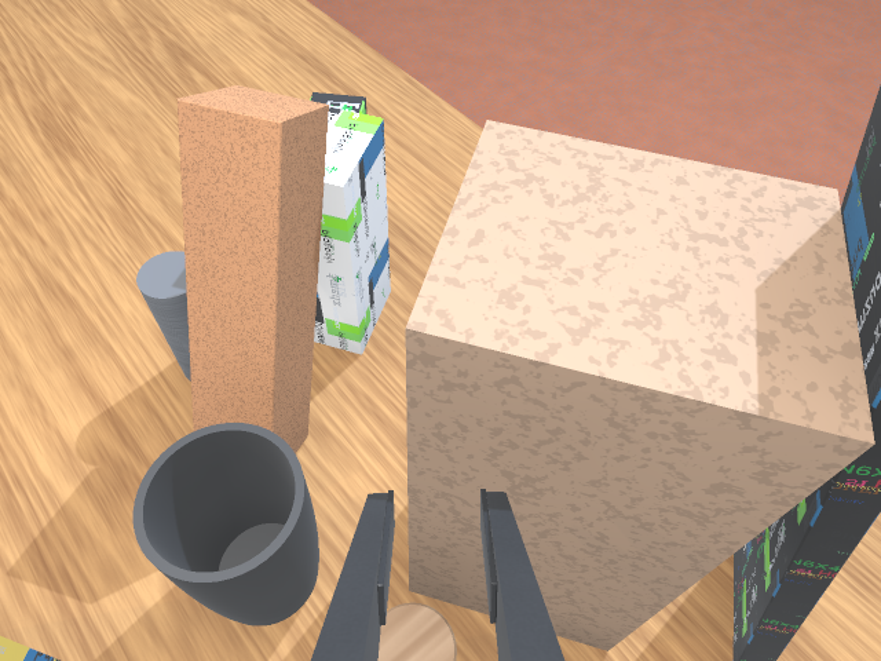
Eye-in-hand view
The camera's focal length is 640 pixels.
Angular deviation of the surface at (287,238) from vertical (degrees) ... 0
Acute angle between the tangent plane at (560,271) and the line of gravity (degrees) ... 90
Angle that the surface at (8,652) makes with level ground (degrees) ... 90
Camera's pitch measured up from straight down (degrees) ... 37
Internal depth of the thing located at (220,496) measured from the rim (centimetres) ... 8.6
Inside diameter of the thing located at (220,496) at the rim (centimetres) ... 5.2
